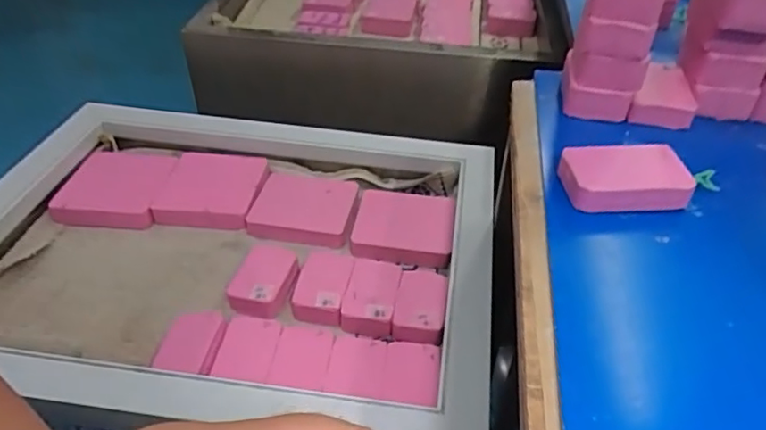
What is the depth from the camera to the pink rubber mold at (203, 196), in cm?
64.8
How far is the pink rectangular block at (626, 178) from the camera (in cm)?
35.4
